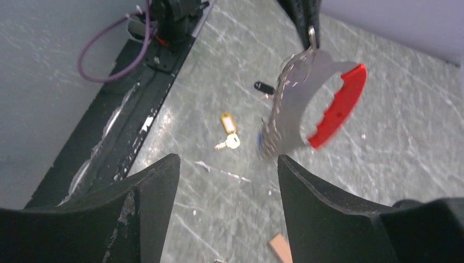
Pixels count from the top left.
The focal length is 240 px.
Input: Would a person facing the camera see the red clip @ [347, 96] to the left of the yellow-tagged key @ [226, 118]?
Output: yes
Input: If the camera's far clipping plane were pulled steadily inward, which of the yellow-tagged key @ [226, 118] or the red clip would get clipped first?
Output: the yellow-tagged key
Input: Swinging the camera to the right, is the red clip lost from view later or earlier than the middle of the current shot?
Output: later
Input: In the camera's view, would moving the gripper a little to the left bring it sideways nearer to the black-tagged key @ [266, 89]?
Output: no
